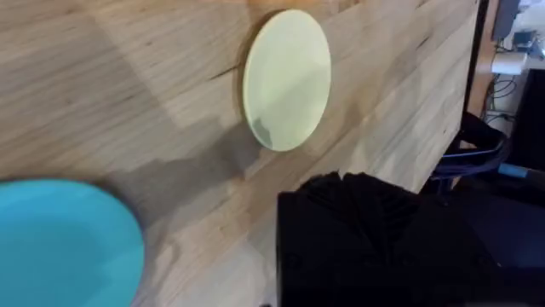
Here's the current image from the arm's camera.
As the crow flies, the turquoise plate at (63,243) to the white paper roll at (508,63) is 233.1 cm.
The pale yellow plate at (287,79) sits 26.8 cm from the camera.
